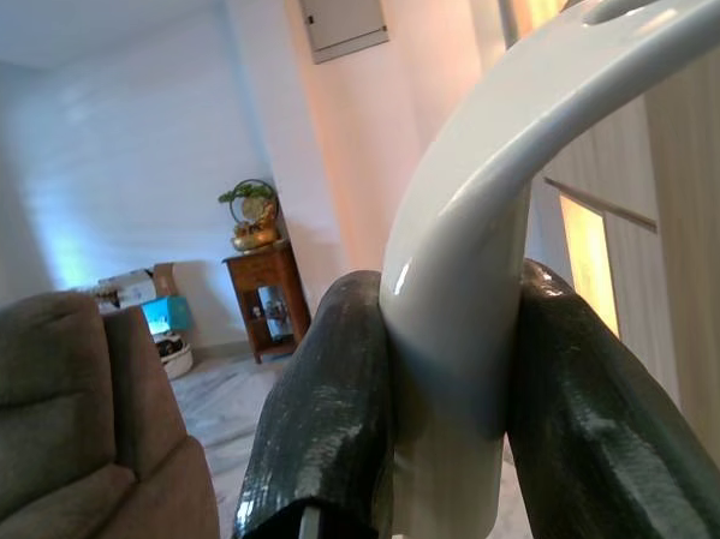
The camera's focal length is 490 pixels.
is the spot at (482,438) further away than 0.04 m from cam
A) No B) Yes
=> B)
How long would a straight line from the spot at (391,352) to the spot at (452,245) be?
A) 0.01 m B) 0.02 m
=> B)
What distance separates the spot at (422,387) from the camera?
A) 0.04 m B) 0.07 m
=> B)
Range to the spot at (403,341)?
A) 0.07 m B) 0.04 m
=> A)
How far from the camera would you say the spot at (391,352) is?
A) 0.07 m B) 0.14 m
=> A)
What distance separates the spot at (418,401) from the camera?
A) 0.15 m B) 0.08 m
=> B)
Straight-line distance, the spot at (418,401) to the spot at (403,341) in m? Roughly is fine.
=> 0.01 m
